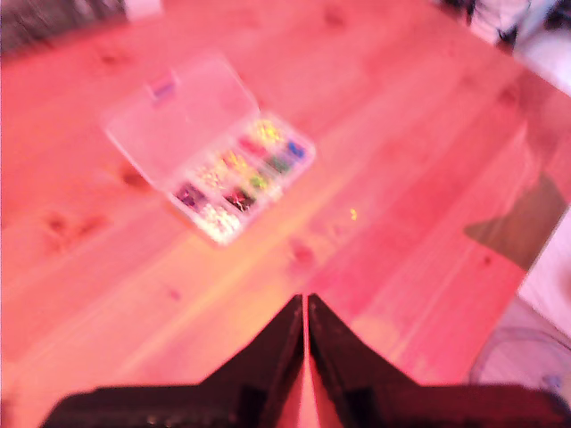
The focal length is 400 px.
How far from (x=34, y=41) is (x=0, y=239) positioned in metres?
0.20

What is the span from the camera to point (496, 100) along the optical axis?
47.6 centimetres

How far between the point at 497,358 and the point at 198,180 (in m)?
1.08

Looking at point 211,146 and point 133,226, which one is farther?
point 211,146

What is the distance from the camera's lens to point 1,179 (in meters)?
0.31

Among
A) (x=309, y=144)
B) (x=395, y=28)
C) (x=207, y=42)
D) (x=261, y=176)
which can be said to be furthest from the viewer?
(x=395, y=28)

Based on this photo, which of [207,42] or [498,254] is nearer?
[498,254]

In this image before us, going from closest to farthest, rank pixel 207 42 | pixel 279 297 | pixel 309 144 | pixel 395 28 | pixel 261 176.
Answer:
pixel 279 297 < pixel 261 176 < pixel 309 144 < pixel 207 42 < pixel 395 28

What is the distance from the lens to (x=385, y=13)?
1.716ft

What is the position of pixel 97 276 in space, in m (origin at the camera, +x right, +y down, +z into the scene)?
(-0.138, 0.041, 0.289)

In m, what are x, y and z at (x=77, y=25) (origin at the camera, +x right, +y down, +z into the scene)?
(-0.208, -0.188, 0.394)

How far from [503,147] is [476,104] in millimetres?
63

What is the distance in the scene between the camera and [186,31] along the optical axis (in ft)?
1.43

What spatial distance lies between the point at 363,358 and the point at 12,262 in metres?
0.29

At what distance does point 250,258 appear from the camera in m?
0.32

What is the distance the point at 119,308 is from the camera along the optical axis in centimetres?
28.1

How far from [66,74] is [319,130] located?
24.3 cm

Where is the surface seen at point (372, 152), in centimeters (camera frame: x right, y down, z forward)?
(8.0, -6.5, 39.8)

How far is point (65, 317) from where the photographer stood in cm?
27.2

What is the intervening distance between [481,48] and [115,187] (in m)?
0.48

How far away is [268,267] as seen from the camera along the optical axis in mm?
317

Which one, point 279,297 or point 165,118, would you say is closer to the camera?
point 279,297

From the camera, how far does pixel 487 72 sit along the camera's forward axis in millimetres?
500
